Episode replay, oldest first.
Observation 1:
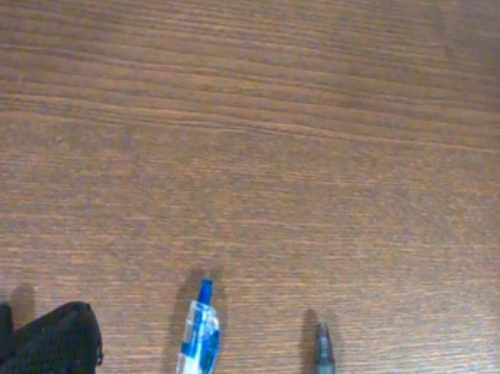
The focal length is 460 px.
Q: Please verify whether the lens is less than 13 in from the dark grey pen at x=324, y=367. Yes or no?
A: yes
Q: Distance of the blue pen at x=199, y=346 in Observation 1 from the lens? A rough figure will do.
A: 8 in
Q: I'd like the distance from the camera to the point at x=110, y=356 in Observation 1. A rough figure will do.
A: 9 in
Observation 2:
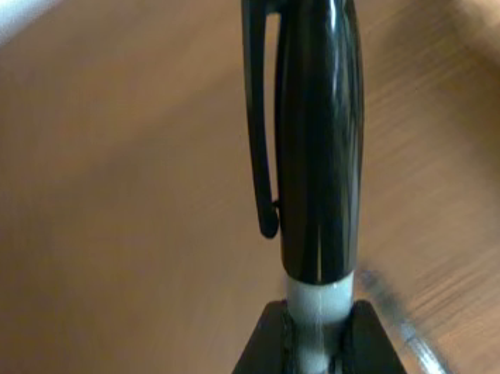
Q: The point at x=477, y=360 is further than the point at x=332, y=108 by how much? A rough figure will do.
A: 11 in
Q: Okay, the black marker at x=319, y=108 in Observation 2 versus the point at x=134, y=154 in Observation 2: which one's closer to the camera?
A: the black marker at x=319, y=108 in Observation 2
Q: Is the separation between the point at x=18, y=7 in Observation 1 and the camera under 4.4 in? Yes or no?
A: no
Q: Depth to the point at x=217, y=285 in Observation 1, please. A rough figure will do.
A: 9 in
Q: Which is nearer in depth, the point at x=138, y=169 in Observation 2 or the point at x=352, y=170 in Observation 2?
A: the point at x=352, y=170 in Observation 2
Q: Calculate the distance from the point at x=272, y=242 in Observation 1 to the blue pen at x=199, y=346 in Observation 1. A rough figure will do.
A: 2 in
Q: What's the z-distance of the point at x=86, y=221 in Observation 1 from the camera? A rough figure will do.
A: 9 in
